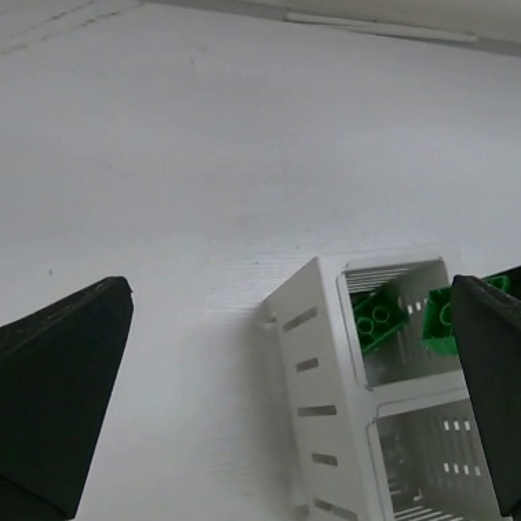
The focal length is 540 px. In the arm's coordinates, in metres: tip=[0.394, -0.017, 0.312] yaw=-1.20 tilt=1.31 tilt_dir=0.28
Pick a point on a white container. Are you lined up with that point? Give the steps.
White container: at (379, 405)
Spot straight below the gripper: (184, 395)
Offset right in the image: about 0.103 m
Offset up in the image: about -0.016 m
Image right, in the arm's axes = (cos(yaw), sin(yaw)) = (cos(-1.20), sin(-1.20)) = (0.362, -0.932)
Image up, in the arm's axes = (-sin(yaw), cos(yaw)) = (0.932, 0.362)
Move = offset right * image right + offset up * image up = 0.103 * (0.362, -0.932) + (-0.016) * (0.932, 0.362) = (0.022, -0.102) m
Goal = tip + move = (0.394, -0.017) + (0.022, -0.102) = (0.416, -0.119) m
Distance to move = sqrt(0.022^2 + (-0.102)^2) = 0.104 m
Lined up (within 0.02 m)? 0.104 >= 0.02, so no
